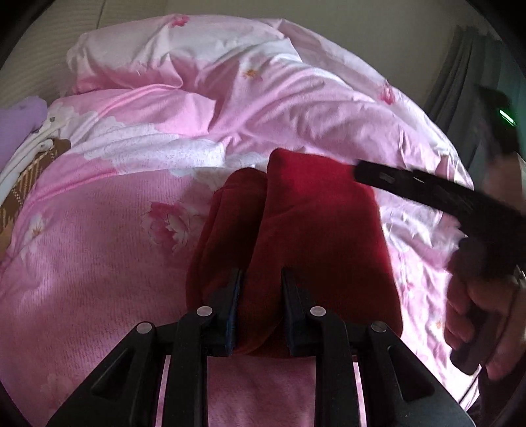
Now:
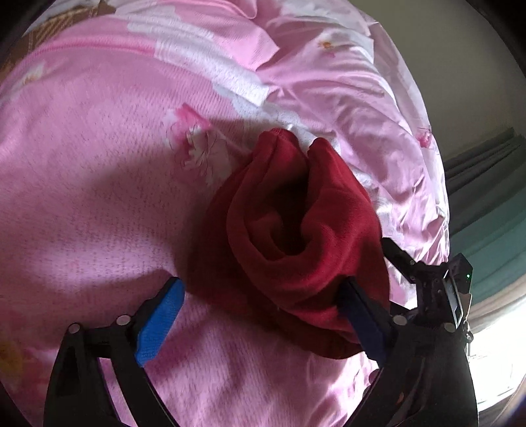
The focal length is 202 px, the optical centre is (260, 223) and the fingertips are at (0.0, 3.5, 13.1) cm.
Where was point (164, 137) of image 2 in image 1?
[149, 237]
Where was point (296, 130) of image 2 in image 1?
[257, 169]
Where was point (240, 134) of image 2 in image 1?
[211, 199]
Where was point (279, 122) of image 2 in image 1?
[243, 168]
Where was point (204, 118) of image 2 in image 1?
[173, 204]
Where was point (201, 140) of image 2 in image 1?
[178, 224]
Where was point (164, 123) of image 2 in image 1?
[144, 227]
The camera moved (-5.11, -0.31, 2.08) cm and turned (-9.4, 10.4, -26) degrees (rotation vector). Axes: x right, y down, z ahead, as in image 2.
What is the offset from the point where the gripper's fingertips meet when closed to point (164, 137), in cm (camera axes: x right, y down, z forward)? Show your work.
Match in image 1: (149, 237)
Lens distortion: noticeable, but triangulation still works here
With the camera's turn undone = (149, 237) rotated by (9.4, -10.4, 26) degrees = (107, 137)
Disparity in x = 107 - 164 = -57 px
Pixels from centre = 107 - 260 = -153 px
Depth = (focal length · move right - pixels from centre · move ahead) / disparity = (202 · (-5.11) - (-153) · 2.08) / (-57) = (-1032.22 - (-318.24)) / (-57) = -713.98 / (-57) = 12.5 cm
Right of the camera ≈ -6.9 cm
Down from the camera ≈ -6.2 cm
From the fingertips = (right, down, depth) - fingertips = (-6.9, -6.2, 12.5) - (0.0, 3.5, 13.1) = (-6.9, -9.7, -0.6) cm
If I closed now, would that point be between the fingertips? no
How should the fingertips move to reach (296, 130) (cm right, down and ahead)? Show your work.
Match in image 1: (257, 169)
Lens distortion: small
With the camera's turn undone = (257, 169) rotated by (9.4, -10.4, 26) degrees = (253, 128)
Disparity in x = 253 - 296 = -43 px
Pixels from centre = 253 - 260 = -7 px
Depth = (focal length · move right - pixels from centre · move ahead) / disparity = (202 · (-5.11) - (-7) · 2.08) / (-43) = (-1032.22 - (-14.56)) / (-43) = -1017.66 / (-43) = 23.7 cm
Right of the camera ≈ 4.6 cm
Down from the camera ≈ -11.9 cm
From the fingertips = (right, down, depth) - fingertips = (4.6, -11.9, 23.7) - (0.0, 3.5, 13.1) = (4.6, -15.4, 10.6) cm
If I closed now, would that point be between the fingertips? no
